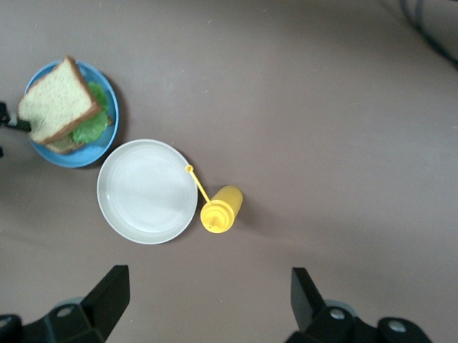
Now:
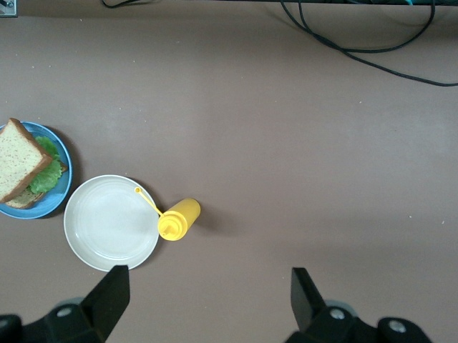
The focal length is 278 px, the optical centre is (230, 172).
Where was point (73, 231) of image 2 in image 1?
[105, 190]
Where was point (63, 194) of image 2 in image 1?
[103, 148]
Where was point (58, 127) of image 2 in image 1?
[113, 76]
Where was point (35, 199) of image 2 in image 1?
[74, 147]
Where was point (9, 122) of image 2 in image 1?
[65, 59]
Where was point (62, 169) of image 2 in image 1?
[108, 123]
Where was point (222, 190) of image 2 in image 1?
[271, 186]
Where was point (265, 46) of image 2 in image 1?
[363, 37]
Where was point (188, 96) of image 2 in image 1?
[260, 74]
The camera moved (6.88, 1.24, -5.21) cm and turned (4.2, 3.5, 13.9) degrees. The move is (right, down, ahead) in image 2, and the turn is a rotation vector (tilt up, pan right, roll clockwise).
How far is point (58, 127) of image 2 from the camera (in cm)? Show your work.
Match in image 1: (113, 76)
Lens distortion: small
Without the rotation = (113, 76) rotated by (-4.2, -3.5, -13.9) degrees = (77, 129)
Parallax in x = 77 - 58 = 19 px
Pixels from centre = 77 - 230 = -153 px
Depth = (focal length * move right - pixels from centre * move ahead) / parallax = (278 * 6.88 - (-153) * (-5.21)) / 19 = (1912.64 - 797.13) / 19 = 1115.51 / 19 = 58.7 cm
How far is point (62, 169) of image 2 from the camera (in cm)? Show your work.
Match in image 1: (108, 123)
Lens distortion: small
Without the rotation = (108, 123) rotated by (-4.2, -3.5, -13.9) degrees = (82, 176)
Parallax in x = 82 - 62 = 20 px
Pixels from centre = 82 - 230 = -148 px
Depth = (focal length * move right - pixels from centre * move ahead) / parallax = (278 * 6.88 - (-148) * (-5.21)) / 20 = (1912.64 - 771.08) / 20 = 1141.56 / 20 = 57.1 cm
